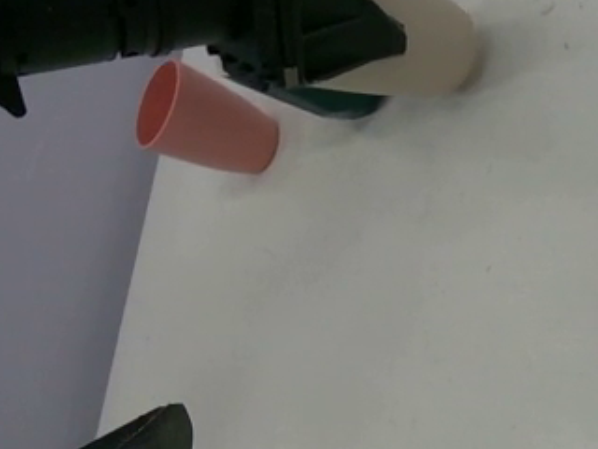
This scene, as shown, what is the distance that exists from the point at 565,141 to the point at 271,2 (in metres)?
0.180

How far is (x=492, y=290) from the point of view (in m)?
0.419

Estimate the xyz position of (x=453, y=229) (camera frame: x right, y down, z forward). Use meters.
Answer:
(0.098, 0.003, 0.463)

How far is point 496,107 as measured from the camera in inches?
18.17

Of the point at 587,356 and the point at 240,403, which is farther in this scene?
the point at 240,403

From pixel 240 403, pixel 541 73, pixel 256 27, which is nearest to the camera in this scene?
pixel 256 27

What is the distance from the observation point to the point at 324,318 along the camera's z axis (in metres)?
0.549

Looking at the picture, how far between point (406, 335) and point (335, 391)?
7.8 centimetres

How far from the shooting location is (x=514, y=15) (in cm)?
47.3

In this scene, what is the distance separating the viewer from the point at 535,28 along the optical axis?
45.3cm

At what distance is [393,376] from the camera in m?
0.468

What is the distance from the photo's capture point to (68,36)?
0.328 m

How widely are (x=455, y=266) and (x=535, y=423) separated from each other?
0.118 metres

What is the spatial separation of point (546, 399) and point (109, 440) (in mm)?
298

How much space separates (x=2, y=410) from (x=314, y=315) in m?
0.453

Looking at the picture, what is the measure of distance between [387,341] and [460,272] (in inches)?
2.87

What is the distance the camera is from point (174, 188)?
846 millimetres

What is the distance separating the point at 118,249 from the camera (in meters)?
0.918

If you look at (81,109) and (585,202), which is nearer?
(585,202)

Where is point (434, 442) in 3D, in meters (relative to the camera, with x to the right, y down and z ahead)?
(0.080, 0.129, 0.422)

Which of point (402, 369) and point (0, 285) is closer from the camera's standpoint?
point (402, 369)

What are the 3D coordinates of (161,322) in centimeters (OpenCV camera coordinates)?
(-14.0, 10.3, 78.2)

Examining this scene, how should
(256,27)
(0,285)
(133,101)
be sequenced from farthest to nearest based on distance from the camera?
(133,101)
(0,285)
(256,27)
